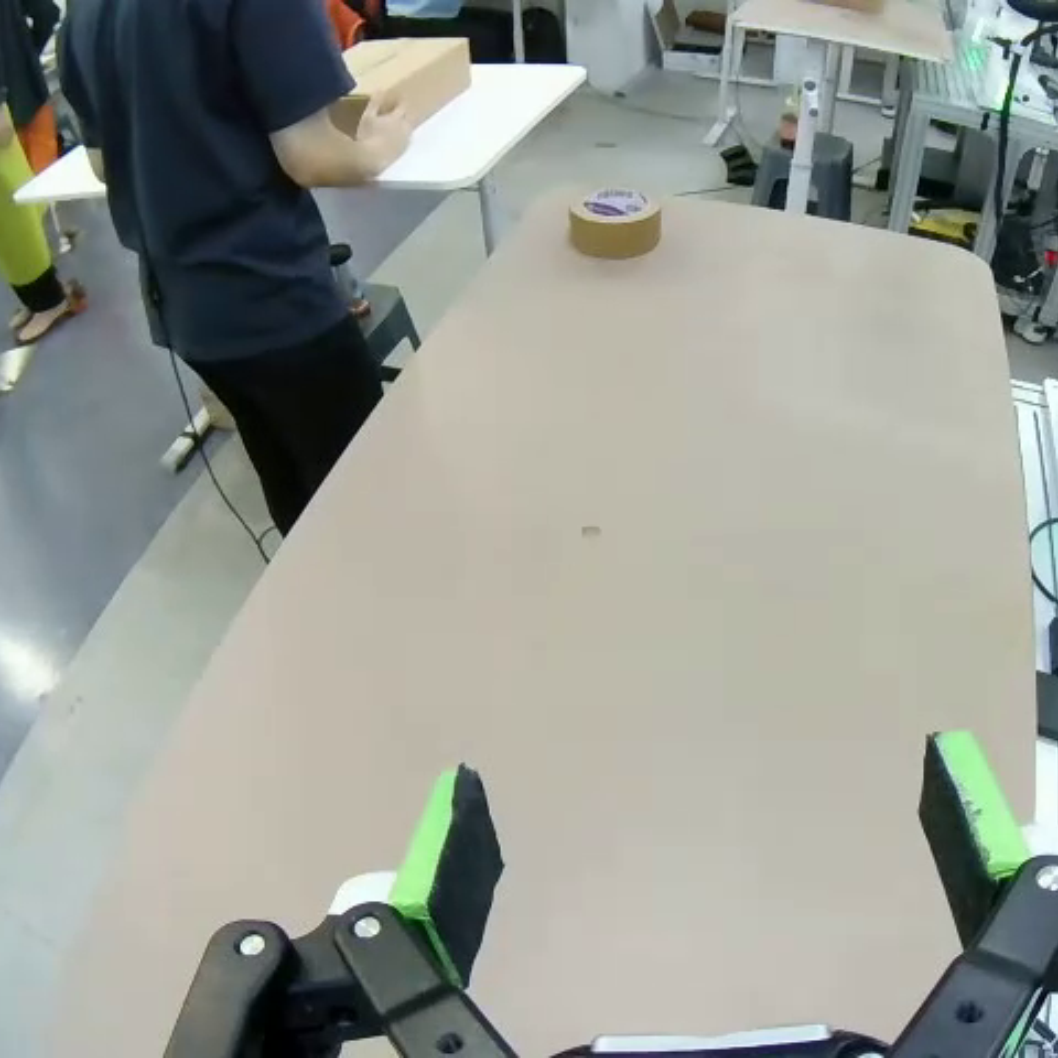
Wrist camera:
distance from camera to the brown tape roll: 85.5 cm
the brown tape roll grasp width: 10.5 cm
